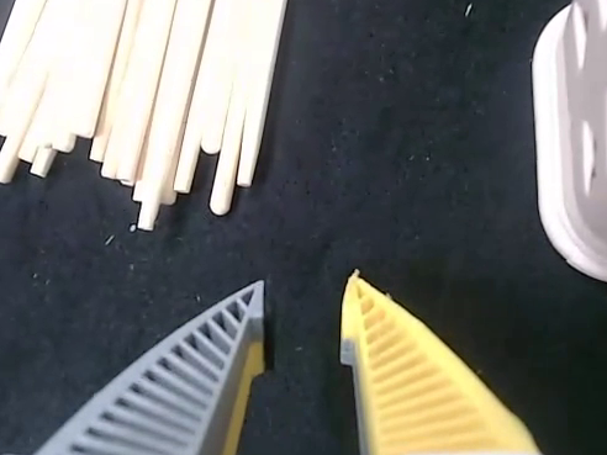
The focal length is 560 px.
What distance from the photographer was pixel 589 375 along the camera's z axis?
0.441 ft

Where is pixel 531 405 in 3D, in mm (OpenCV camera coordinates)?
(54, 42, 136)

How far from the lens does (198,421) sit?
93mm

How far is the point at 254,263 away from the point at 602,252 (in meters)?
0.085

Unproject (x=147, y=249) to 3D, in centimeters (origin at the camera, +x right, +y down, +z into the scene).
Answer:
(-4.5, 0.6, 16.2)

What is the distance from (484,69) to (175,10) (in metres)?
0.092

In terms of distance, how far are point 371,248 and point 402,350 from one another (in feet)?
0.180

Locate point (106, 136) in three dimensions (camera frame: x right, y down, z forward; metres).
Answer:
(-0.059, -0.027, 0.166)

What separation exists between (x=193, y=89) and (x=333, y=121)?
1.69 inches

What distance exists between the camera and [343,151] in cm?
15.5

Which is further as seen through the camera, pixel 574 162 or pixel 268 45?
pixel 268 45

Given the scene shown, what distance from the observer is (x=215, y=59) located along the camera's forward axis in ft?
0.536

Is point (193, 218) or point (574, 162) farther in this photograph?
point (193, 218)

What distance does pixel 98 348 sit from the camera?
160mm

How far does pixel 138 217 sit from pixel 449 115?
92 mm

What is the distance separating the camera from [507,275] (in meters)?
0.141

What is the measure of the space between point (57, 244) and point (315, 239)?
0.078 m

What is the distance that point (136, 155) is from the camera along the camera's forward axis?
16.2cm

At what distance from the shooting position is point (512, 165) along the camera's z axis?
0.476ft

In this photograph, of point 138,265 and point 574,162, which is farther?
point 138,265

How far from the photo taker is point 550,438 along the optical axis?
134 mm
